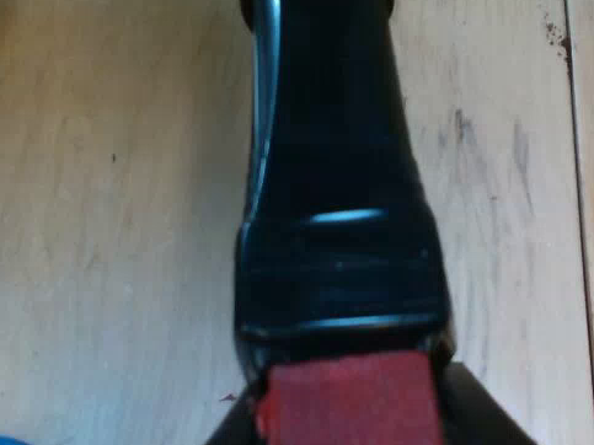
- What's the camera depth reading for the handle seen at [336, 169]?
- 4.2 inches
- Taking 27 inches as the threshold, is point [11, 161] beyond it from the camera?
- No
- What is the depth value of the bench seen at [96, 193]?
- 11.2 inches
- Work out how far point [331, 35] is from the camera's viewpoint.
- 4.9 inches
